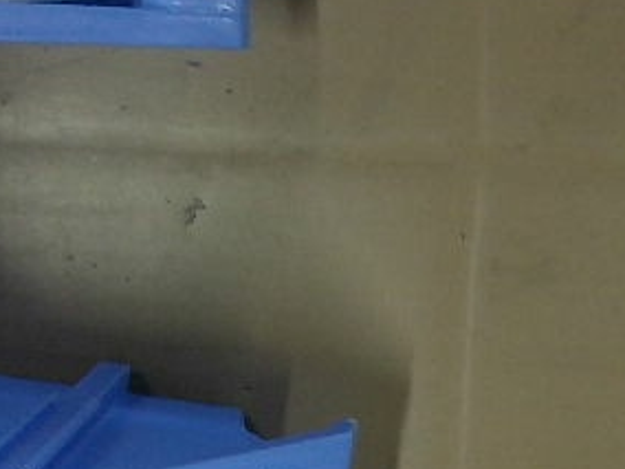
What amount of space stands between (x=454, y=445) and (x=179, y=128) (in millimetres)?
184

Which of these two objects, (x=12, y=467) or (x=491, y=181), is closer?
(x=12, y=467)

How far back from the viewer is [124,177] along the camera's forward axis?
0.45 meters

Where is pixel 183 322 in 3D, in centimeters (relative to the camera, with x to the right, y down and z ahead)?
(-5.6, 3.9, 45.4)

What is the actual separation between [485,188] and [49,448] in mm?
201

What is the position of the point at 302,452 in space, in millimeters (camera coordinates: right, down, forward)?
(-4, 84, 390)

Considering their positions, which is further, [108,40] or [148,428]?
[148,428]

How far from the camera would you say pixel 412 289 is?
0.44 m

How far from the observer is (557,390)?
44.2cm

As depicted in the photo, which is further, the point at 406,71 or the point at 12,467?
the point at 406,71

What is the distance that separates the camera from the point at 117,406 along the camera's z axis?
1.434 ft

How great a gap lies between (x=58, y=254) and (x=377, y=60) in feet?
0.53

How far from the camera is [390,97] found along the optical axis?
42.7 centimetres

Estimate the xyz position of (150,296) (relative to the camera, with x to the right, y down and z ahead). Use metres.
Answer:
(-0.070, 0.027, 0.454)

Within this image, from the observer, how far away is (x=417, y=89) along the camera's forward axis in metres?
0.42

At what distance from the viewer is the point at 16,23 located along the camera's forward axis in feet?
1.09

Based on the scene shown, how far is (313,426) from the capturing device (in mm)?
457

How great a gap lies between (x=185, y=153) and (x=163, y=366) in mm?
96

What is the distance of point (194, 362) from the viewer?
1.500 ft

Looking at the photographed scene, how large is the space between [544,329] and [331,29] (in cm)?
15.7

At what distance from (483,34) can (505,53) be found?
0.01 metres
